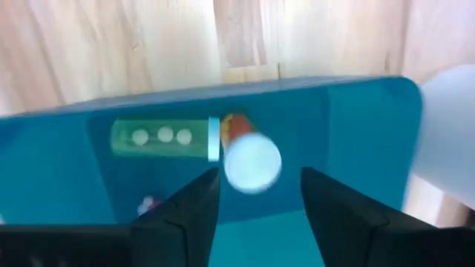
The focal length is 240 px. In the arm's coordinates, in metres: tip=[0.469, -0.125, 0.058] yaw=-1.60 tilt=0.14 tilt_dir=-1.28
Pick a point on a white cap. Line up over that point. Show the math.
White cap: at (253, 160)
Spot straight below the gripper: (262, 175)
Gap right in the picture ≈ -0.004 m
Gap up in the picture ≈ 0.007 m
Picture right, in the arm's axes = (cos(yaw), sin(yaw)) = (cos(-1.60), sin(-1.60)) = (-0.029, -1.000)
Picture up, in the arm's axes = (-sin(yaw), cos(yaw)) = (1.000, -0.029)
Move = gap right * picture right + gap up * picture up = -0.004 * (-0.029, -1.000) + 0.007 * (1.000, -0.029) = (0.007, 0.004) m
Target = tip + move = (0.469, -0.125) + (0.007, 0.004) = (0.476, -0.121) m
Distance to move = sqrt(0.007^2 + 0.004^2) = 0.008 m
Lined up to begin with (within 0.02 m)? 0.008 < 0.02, so yes
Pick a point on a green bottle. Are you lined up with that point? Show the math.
Green bottle: at (142, 137)
Spot straight below the gripper: (262, 175)
Gap right in the picture ≈ -0.064 m
Gap up in the picture ≈ 0.003 m
Picture right, in the arm's axes = (cos(yaw), sin(yaw)) = (cos(-1.60), sin(-1.60)) = (-0.029, -1.000)
Picture up, in the arm's axes = (-sin(yaw), cos(yaw)) = (1.000, -0.029)
Move = gap right * picture right + gap up * picture up = -0.064 * (-0.029, -1.000) + 0.003 * (1.000, -0.029) = (0.005, 0.064) m
Target = tip + move = (0.469, -0.125) + (0.005, 0.064) = (0.474, -0.061) m
Distance to move = sqrt(0.005^2 + 0.064^2) = 0.064 m
Lined up (within 0.02 m)? 0.064 >= 0.02, so no
